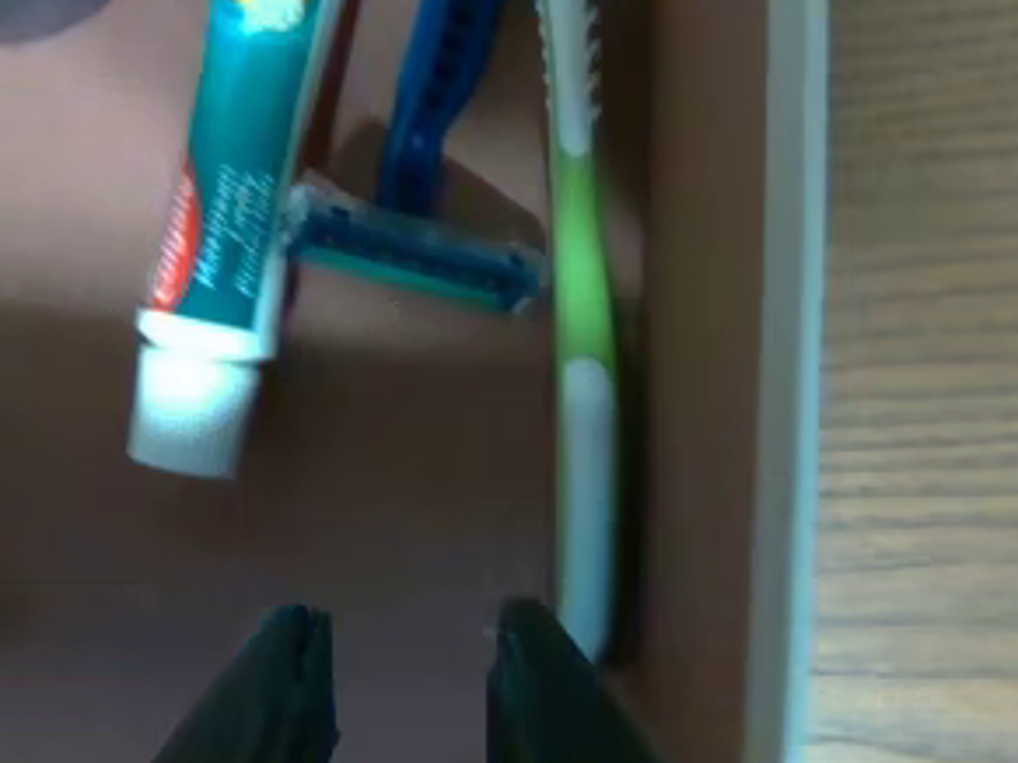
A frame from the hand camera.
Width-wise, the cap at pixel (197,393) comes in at 1.7 centimeters.
